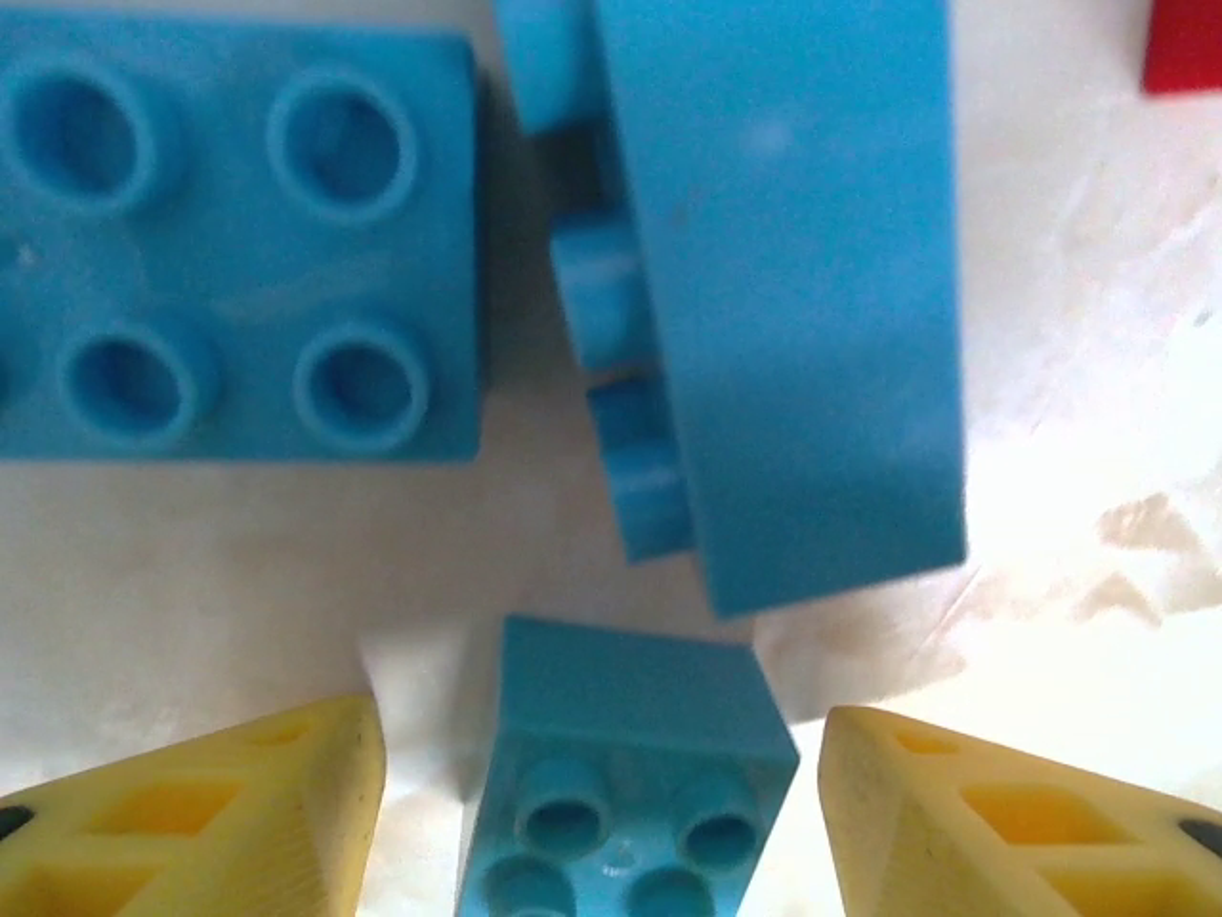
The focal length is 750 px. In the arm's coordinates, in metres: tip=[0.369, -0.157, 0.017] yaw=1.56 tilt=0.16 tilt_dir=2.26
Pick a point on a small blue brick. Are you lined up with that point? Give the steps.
Small blue brick: pixel (623, 803)
Where the gripper would land: (604, 739)
Offset right in the image ≈ 0.000 m
Offset up in the image ≈ 0.006 m (measured in the arm's xy plane; from this camera angle, the point appears below the landing spot)
Image right, in the arm's axes = (cos(yaw), sin(yaw)) = (cos(1.56), sin(1.56)) = (0.011, 1.000)
Image up, in the arm's axes = (-sin(yaw), cos(yaw)) = (-1.000, 0.011)
Move = offset right × image right + offset up × image up = 0.000 × (0.011, 1.000) + 0.006 × (-1.000, 0.011) = (-0.006, 0.000) m
Target = tip + move = (0.369, -0.157) + (-0.006, 0.000) = (0.363, -0.157) m
Distance to move = √((-0.006)² + 0.000²) = 0.006 m
Lined up (within 0.02 m)? 0.006 < 0.02, so yes
